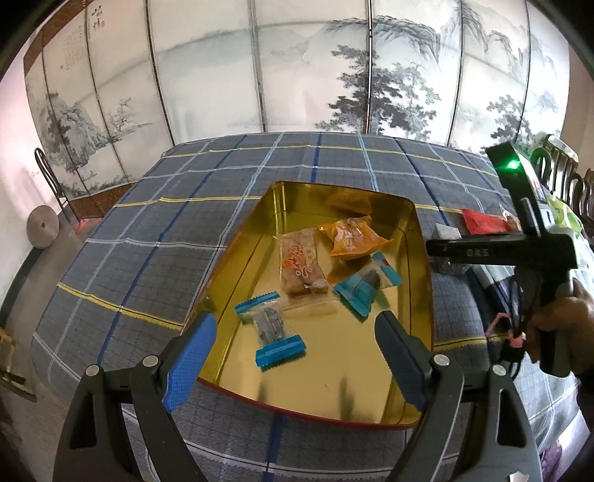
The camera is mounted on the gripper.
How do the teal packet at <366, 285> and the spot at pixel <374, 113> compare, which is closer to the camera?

The teal packet at <366, 285>

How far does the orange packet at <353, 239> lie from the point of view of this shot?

About 0.236 m

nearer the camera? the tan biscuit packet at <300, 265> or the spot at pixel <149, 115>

The tan biscuit packet at <300, 265>

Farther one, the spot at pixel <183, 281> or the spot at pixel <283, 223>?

The spot at pixel <283, 223>

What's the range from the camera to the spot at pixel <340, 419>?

About 0.141 m

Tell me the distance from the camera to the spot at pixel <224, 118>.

About 0.947 m

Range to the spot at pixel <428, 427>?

About 0.040 m

